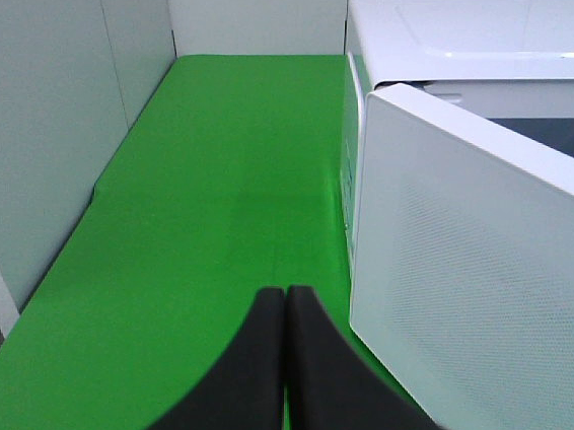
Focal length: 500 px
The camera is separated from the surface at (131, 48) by 90.3 cm.
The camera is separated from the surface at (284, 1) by 112.8 cm.
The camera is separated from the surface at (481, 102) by 37.9 cm.
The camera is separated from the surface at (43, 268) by 61.5 cm.
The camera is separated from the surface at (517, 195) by 27.6 cm.
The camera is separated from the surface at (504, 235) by 29.4 cm.
